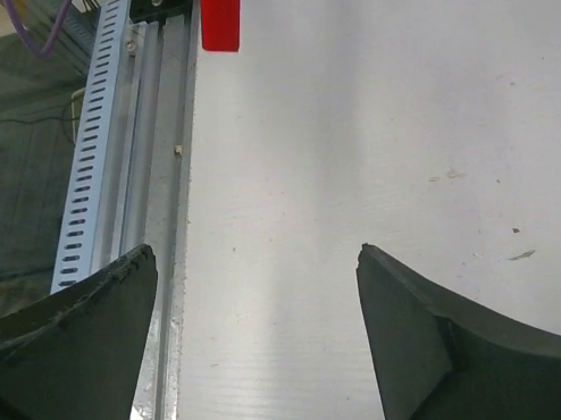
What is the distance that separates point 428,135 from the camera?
324mm

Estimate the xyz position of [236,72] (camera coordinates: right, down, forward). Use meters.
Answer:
(-0.040, -0.124, 0.396)

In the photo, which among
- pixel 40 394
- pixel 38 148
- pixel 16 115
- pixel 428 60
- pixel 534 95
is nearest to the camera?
pixel 40 394

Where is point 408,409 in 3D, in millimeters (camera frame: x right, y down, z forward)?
(29, 46, 103)

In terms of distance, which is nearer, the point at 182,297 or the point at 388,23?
the point at 182,297

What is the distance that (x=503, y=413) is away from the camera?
0.064m

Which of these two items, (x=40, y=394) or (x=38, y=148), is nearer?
(x=40, y=394)

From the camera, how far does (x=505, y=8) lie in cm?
34.4

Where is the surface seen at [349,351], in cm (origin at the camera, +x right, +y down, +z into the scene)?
(4.4, 9.1, 28.6)

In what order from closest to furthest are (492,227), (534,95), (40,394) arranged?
1. (40,394)
2. (492,227)
3. (534,95)

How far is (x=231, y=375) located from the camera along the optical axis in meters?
0.301

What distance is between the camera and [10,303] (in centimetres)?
38.3

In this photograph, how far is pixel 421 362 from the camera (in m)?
0.094

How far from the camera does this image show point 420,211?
12.05 inches

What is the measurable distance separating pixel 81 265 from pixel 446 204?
294 mm

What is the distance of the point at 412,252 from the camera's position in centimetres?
29.8

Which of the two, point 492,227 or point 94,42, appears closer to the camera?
point 492,227

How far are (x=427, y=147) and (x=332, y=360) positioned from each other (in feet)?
0.535

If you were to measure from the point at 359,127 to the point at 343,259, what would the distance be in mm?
104

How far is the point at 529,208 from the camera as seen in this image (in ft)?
0.943

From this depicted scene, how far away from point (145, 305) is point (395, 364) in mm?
74

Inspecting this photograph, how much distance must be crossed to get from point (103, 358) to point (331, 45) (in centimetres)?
33.8

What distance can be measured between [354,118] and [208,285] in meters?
0.170
